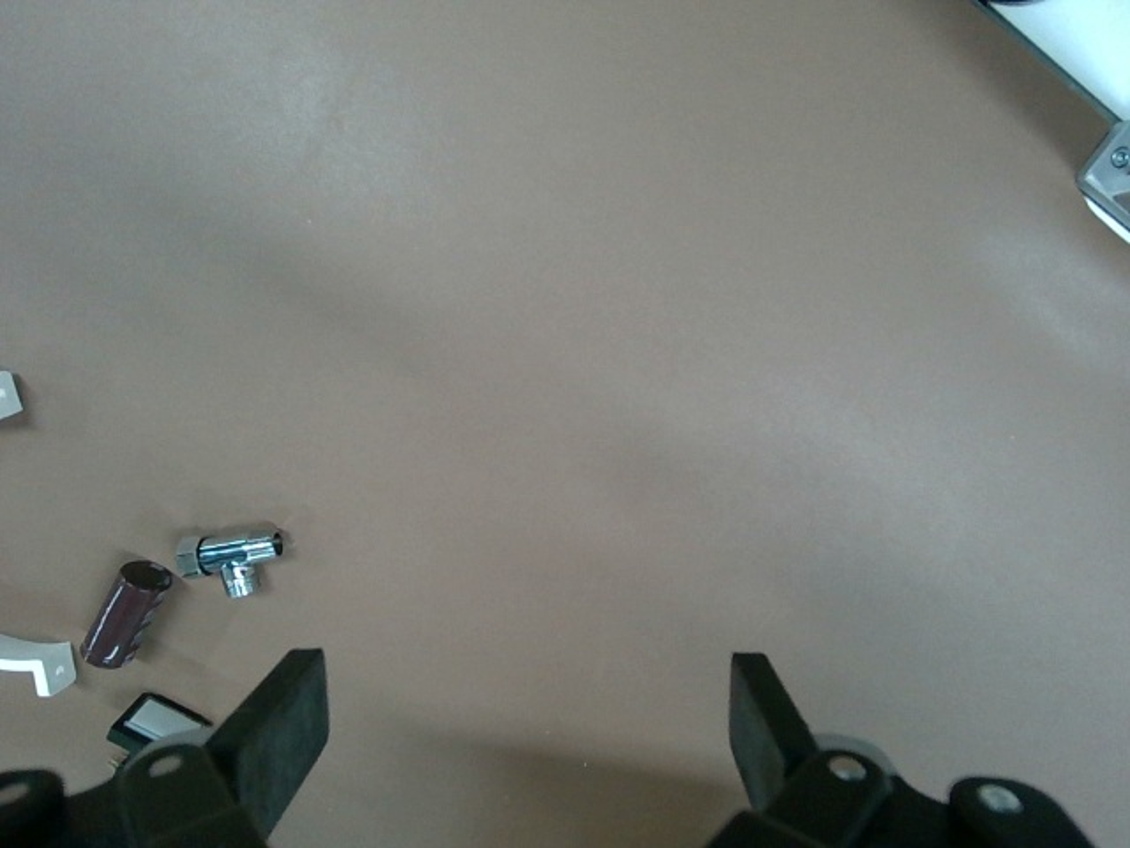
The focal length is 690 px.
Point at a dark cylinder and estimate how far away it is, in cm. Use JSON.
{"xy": [138, 590], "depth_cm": 40.6}
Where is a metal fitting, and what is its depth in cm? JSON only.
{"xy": [233, 555], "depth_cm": 40.9}
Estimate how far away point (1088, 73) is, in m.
0.385
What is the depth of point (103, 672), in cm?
44.0
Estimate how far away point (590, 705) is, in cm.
45.5
